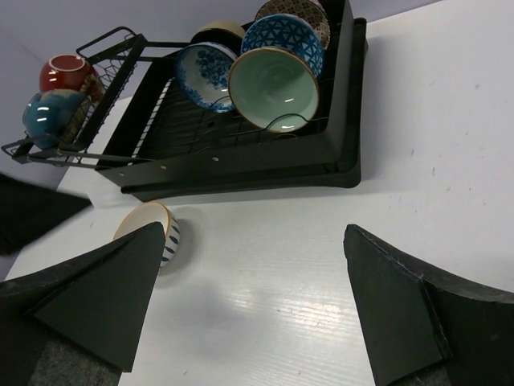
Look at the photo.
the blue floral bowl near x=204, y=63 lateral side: Left.
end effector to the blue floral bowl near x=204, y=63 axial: 411 millimetres.
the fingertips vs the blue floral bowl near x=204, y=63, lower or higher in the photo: Lower.
